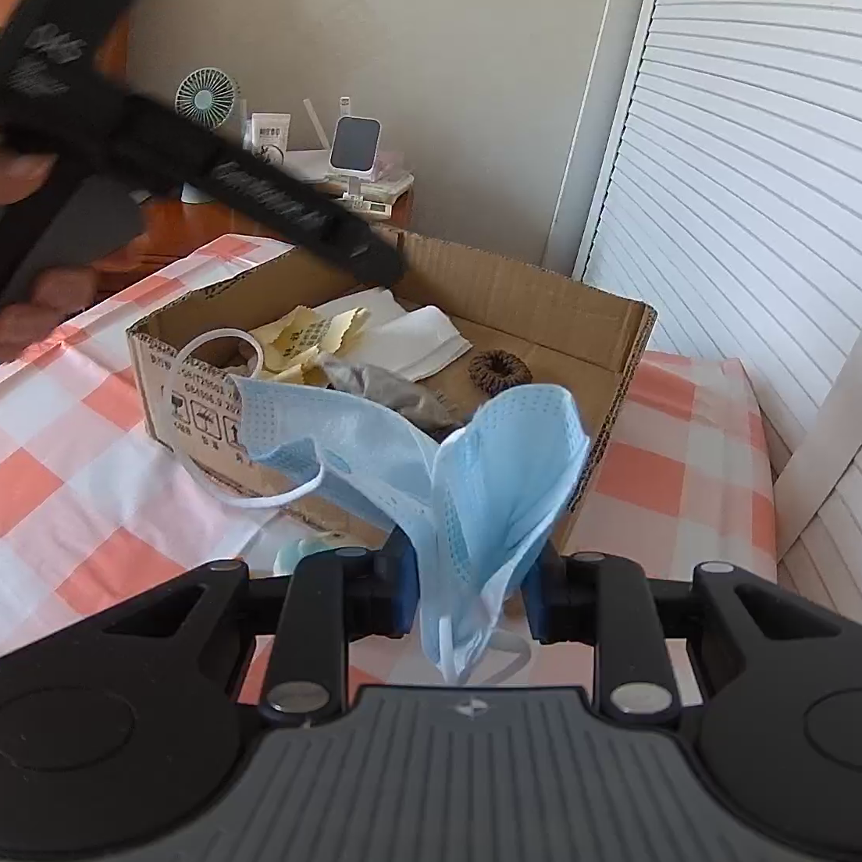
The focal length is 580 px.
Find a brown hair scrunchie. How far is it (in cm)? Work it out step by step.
Location: (497, 372)
Edge pixels: (470, 380), (523, 361)
Apparent size = sqrt((523 - 470)^2 + (380 - 361)^2) = 56 px
Physical size ≈ 4.1 cm
Distance = focal length * physical size / apparent size = 580 * 4.1 / 56 = 42.5 cm
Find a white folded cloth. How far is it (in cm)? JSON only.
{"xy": [425, 332], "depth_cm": 41.8}
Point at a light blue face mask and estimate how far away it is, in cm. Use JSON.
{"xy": [461, 461], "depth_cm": 13.8}
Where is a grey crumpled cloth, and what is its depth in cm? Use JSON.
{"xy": [390, 386], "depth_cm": 31.5}
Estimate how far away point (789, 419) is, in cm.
44.6
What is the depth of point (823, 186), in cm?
41.1
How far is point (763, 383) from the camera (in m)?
0.494
